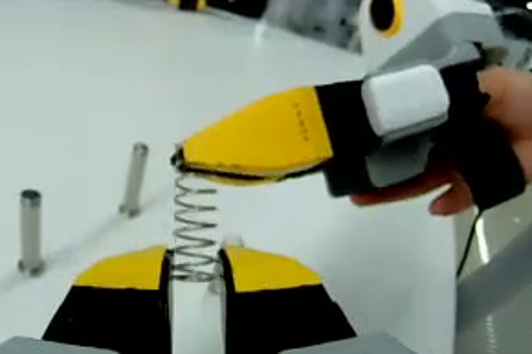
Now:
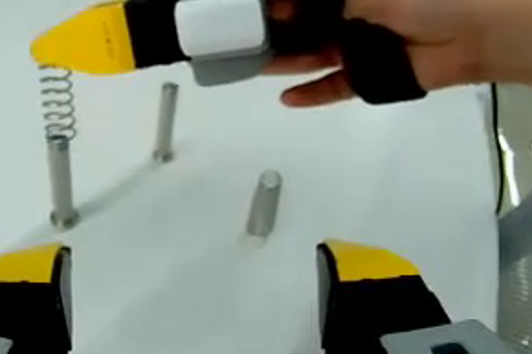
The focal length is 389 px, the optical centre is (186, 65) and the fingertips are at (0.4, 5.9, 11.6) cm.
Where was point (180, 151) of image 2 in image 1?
[146, 207]
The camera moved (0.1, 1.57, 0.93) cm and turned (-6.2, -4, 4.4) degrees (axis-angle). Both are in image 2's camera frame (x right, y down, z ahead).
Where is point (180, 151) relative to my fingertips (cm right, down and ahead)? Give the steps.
Match in image 1: (146, 207)
Lens distortion: too large to triangulate
Depth ~ 29.2 cm
Right of the camera ~ -0.4 cm
Down from the camera ~ 6.6 cm
From the fingertips = (right, down, depth) - fingertips = (-0.4, 6.6, 29.2) - (0.4, 5.9, 11.6) = (-0.8, 0.7, 17.6) cm
Would the fingertips close on that exact spot? no
